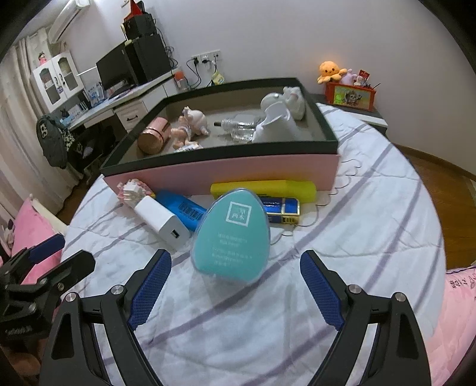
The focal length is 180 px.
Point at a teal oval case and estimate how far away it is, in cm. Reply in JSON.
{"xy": [232, 235], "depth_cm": 12.1}
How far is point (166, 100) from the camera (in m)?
0.327
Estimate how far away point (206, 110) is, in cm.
33.8
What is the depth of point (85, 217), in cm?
22.4
